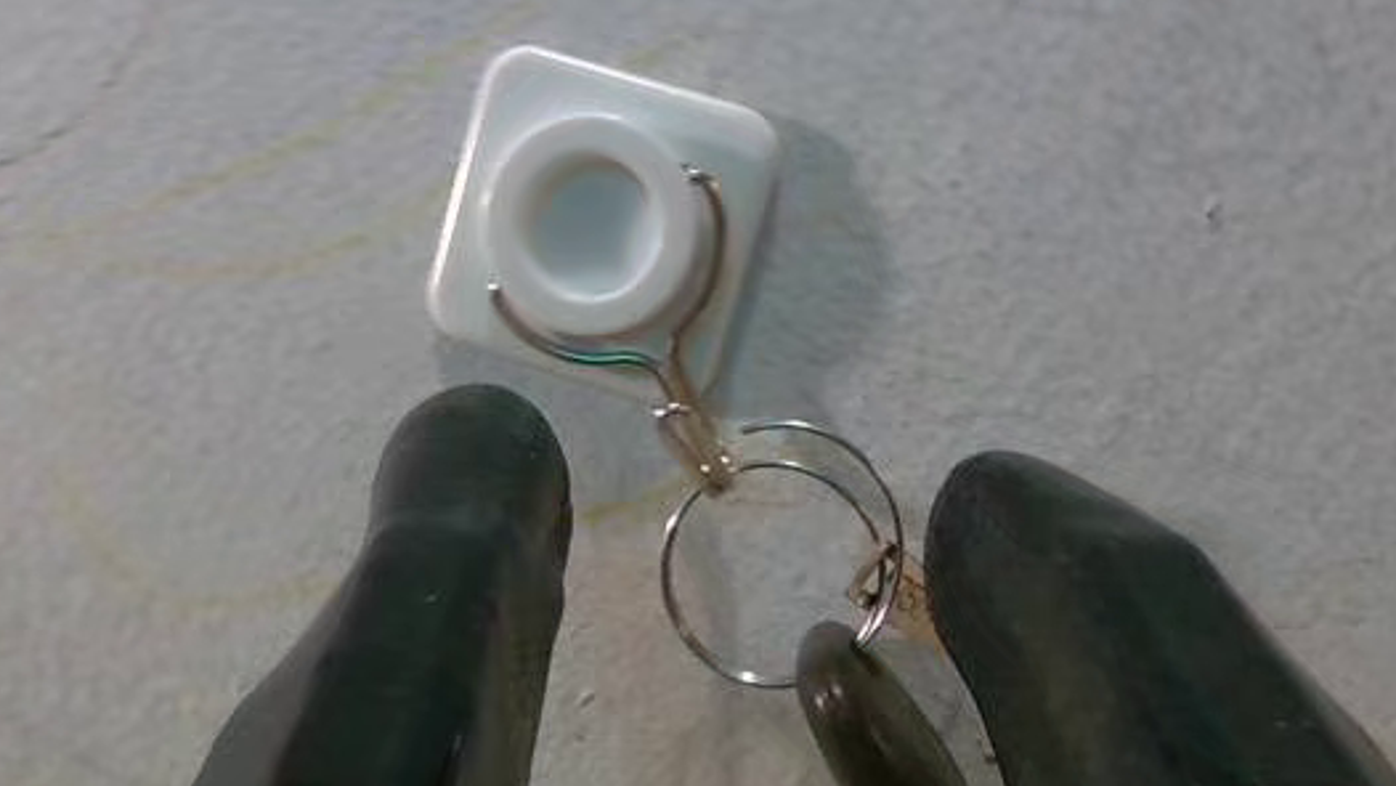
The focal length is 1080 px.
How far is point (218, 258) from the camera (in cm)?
16.3
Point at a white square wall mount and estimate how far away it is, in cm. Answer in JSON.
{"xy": [577, 216], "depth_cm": 15.0}
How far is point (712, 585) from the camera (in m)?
0.161
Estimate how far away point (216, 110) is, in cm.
16.0
